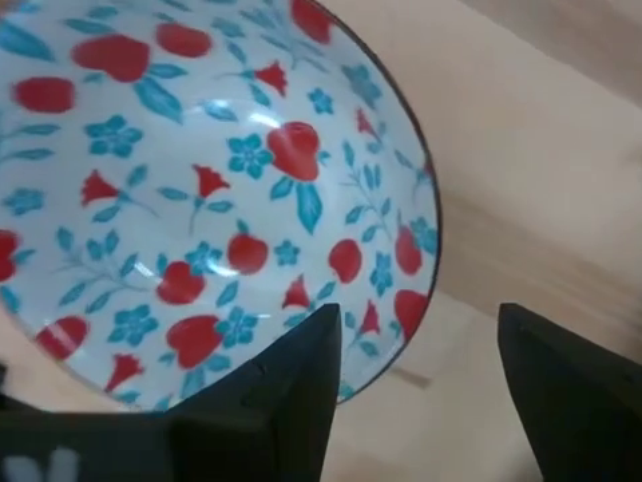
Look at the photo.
**Question:** How far in front of the tool tip does the patterned bowl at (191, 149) sit along the approach axis, ignoring sideways offset?
**Answer:** About 4.8 cm

**Question:** how much up/down does the arm need to go, in the end effector's frame, to face the patterned bowl straight on
**Answer:** 3.5 cm up

**Question:** how far left-right is the patterned bowl relative to the hand
**Answer:** 7.2 cm left

